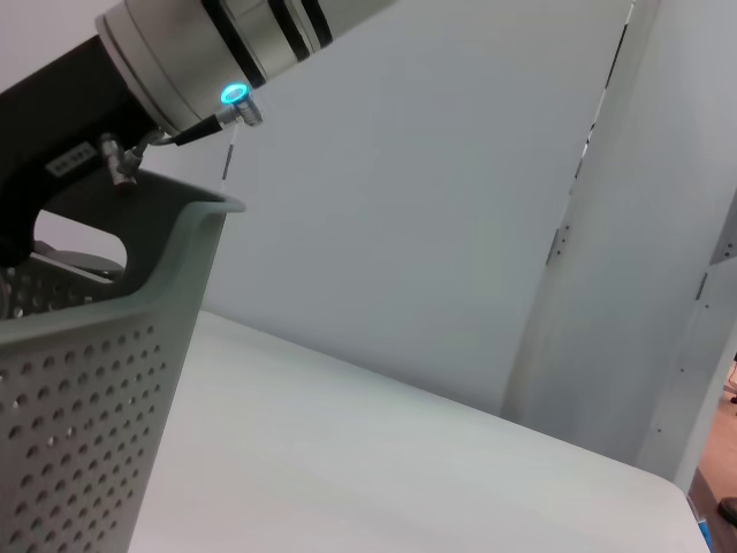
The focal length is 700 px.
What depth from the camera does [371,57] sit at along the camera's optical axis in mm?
797

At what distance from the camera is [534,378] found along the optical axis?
806 millimetres

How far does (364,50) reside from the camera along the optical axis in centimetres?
79.8

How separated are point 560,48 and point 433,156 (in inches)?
6.83

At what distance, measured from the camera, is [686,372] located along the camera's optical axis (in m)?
1.59

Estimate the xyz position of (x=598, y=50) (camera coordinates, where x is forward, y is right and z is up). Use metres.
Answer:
(0.752, 0.252, 0.246)

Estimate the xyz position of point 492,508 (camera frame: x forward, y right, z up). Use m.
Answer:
(0.540, 0.101, -0.174)

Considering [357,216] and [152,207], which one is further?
[357,216]

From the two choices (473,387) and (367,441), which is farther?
(473,387)

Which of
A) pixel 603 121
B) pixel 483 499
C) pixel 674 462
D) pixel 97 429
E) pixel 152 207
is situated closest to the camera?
pixel 97 429

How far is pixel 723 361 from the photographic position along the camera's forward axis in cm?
157.7

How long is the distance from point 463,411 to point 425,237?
200mm

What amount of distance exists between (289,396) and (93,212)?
1.072 feet

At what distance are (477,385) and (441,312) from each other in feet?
0.31

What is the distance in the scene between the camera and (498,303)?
2.616 ft

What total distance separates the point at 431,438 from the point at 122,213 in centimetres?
38.7

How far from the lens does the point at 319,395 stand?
67.7 cm

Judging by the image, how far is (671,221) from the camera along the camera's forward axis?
79.6cm

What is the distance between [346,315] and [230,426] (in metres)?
0.30

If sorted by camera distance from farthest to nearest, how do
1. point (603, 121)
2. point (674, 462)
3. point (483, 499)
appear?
point (674, 462)
point (603, 121)
point (483, 499)

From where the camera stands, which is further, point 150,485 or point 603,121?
point 603,121

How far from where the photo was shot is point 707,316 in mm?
1570

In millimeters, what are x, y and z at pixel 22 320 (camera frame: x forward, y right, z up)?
(201, -96, -11)
